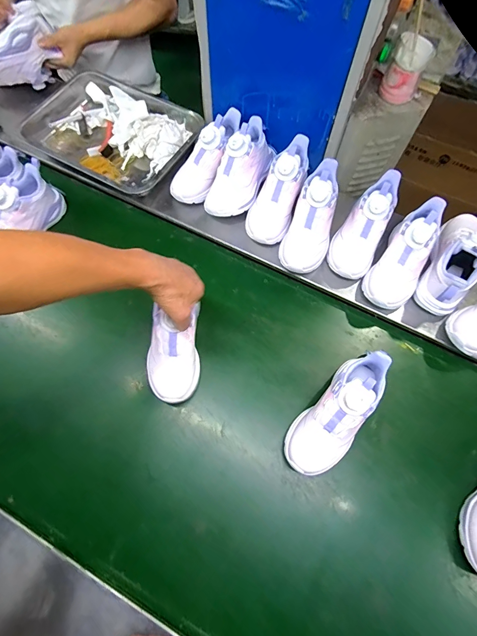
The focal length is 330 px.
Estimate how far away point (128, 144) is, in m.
0.710
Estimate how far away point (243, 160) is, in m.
0.610
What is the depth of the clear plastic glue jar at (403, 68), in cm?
56.8
